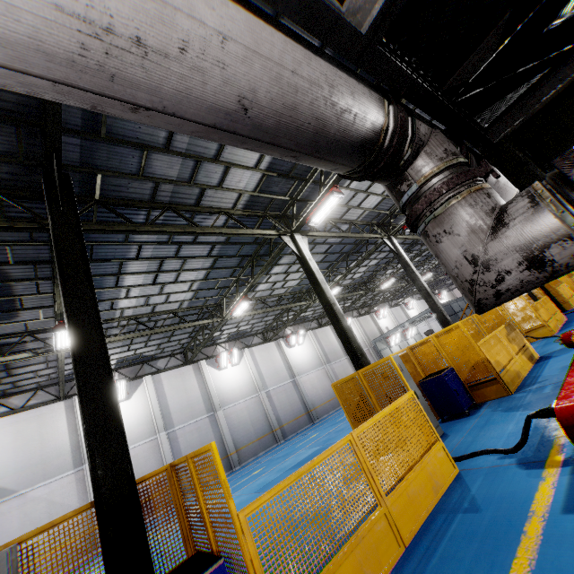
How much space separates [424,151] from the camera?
1.84 m

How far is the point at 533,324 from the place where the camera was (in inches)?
532

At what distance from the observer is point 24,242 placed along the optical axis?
804 cm

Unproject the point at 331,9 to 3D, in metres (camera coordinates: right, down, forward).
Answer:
(0.16, -1.01, 1.05)

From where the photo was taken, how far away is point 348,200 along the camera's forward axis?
13477mm

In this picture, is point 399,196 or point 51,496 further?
point 51,496

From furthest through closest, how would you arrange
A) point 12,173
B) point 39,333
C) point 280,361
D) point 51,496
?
point 280,361 > point 51,496 > point 39,333 > point 12,173

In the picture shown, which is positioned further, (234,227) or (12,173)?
(234,227)

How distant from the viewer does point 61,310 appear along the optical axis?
376 inches

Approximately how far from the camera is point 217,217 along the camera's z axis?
9922mm

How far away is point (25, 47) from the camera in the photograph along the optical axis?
689 mm

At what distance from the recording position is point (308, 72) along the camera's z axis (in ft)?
3.72

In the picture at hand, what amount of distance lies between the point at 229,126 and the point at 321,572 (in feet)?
14.3

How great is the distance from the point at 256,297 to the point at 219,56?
18270mm

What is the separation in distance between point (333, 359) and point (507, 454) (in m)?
25.8

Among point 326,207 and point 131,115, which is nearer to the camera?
point 131,115

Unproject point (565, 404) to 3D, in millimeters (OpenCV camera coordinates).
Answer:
(4003, 1695, 4125)

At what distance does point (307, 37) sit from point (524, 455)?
30.5 feet

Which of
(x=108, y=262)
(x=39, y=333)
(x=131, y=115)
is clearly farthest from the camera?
(x=39, y=333)

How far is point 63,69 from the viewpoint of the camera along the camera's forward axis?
2.48 feet

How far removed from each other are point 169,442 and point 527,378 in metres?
19.4

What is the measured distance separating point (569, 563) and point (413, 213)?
351 centimetres

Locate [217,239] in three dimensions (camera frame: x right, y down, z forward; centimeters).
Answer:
(-286, -194, 1181)
